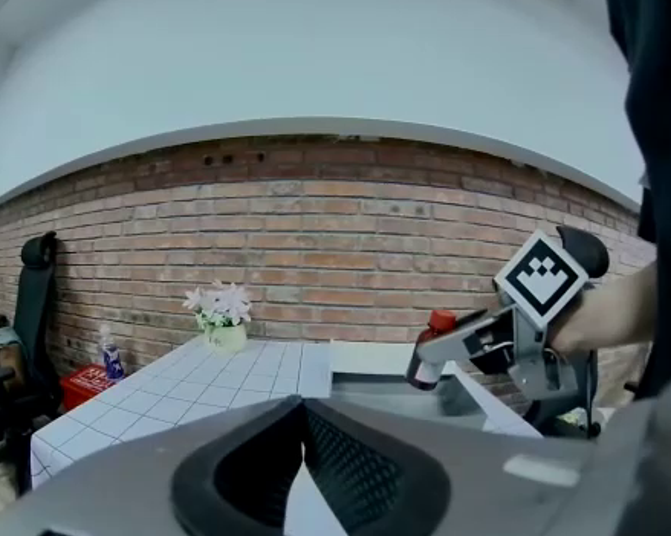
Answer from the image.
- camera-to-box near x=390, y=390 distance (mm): 410
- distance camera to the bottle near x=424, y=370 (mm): 271
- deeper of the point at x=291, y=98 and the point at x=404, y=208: point at x=404, y=208
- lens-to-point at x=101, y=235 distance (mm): 671
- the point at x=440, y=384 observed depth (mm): 408
